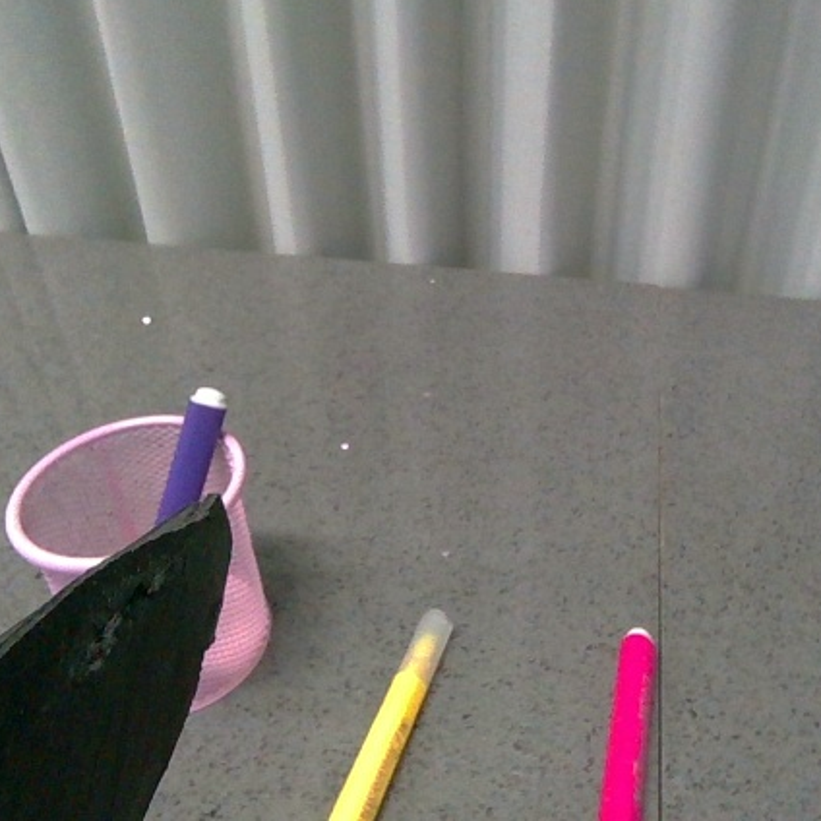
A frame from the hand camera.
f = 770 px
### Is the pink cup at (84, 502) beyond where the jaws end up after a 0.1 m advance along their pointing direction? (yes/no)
yes

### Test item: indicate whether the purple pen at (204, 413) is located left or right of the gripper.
left

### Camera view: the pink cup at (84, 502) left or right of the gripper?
left

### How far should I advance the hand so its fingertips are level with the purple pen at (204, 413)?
0.180 m

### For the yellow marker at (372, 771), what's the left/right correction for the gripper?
left by 0.048 m

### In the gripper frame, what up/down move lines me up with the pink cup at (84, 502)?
down by 0.151 m

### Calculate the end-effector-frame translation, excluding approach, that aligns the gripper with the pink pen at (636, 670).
right by 0.059 m; down by 0.207 m

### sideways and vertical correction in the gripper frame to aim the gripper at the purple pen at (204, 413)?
left by 0.117 m; down by 0.100 m

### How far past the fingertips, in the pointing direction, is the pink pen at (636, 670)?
0.143 m

